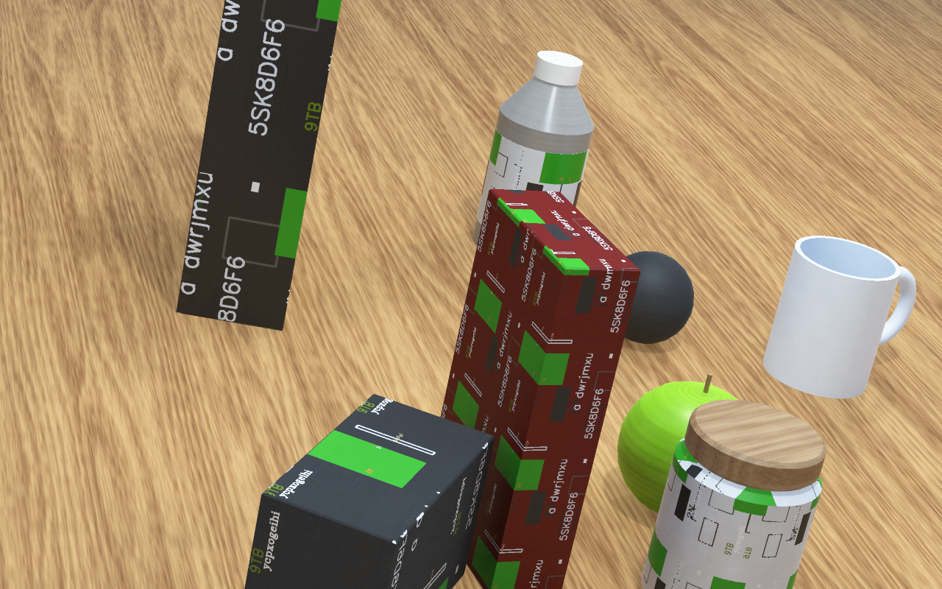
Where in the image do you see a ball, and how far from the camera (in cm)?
(659,298), 126.3 cm

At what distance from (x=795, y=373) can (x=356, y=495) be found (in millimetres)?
456

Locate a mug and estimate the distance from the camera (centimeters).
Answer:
(835, 316), 125.6 centimeters

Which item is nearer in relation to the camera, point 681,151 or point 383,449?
point 383,449

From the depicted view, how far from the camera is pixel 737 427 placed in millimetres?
981

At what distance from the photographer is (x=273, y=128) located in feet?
3.810

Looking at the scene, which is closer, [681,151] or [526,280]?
[526,280]

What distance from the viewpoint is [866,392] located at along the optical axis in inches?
51.00

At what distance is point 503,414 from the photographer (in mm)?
975

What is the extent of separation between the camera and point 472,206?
1457 millimetres

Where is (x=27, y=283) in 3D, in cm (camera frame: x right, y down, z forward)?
(-25.3, -0.6, 120.1)

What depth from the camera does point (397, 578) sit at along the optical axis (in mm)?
885

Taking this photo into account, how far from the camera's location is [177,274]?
1254 mm

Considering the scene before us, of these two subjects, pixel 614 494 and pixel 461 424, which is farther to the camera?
pixel 614 494

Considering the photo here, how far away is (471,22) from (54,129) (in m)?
0.547

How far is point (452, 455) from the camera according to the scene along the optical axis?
945 millimetres

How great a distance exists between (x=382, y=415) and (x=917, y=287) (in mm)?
629

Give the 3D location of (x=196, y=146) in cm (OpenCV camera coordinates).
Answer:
(-19.0, -10.2, 145.7)

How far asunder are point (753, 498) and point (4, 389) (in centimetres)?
39.0
